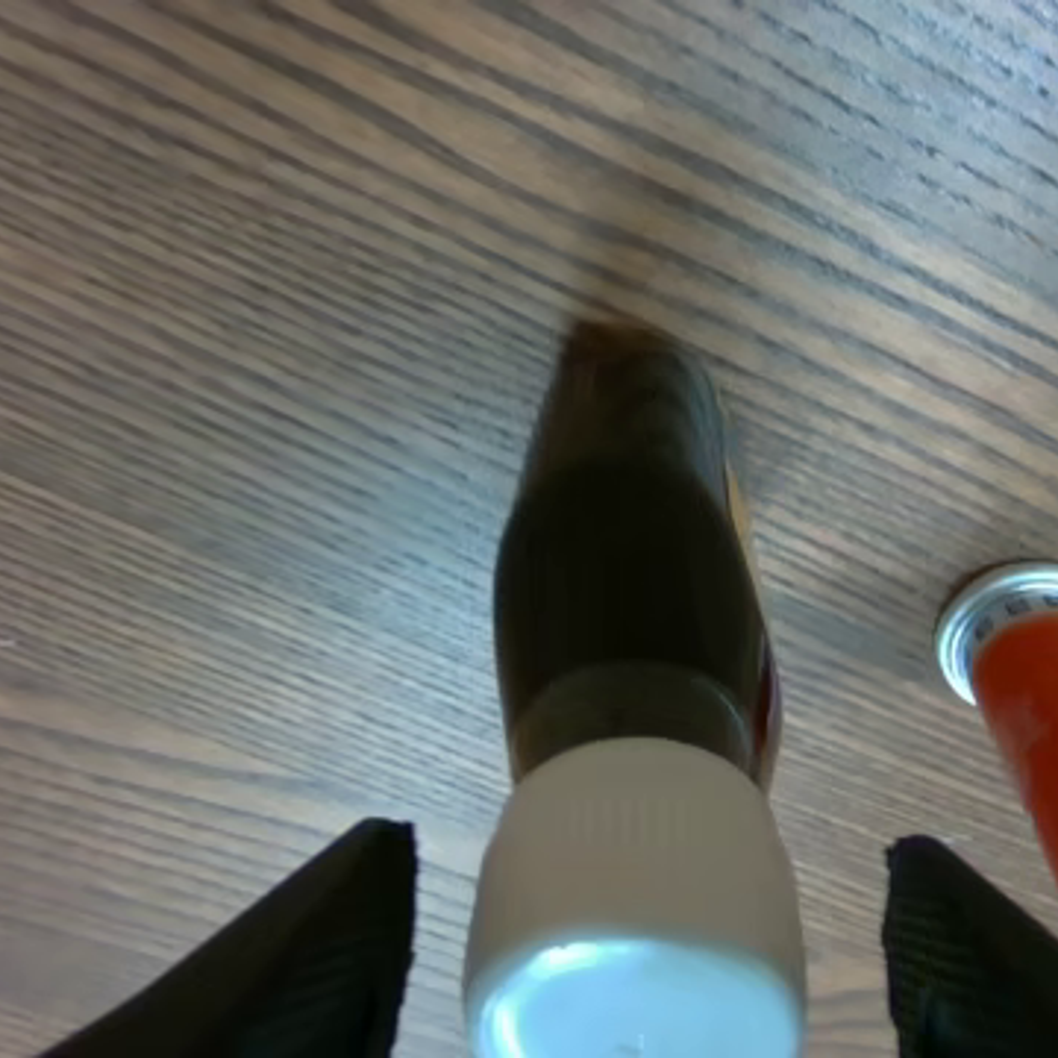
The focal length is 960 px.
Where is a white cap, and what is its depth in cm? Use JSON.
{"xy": [633, 938], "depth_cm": 7.0}
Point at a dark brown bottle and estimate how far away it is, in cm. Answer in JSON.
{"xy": [633, 650], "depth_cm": 9.7}
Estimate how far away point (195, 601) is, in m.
0.192
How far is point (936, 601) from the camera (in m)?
0.189
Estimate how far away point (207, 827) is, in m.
0.223
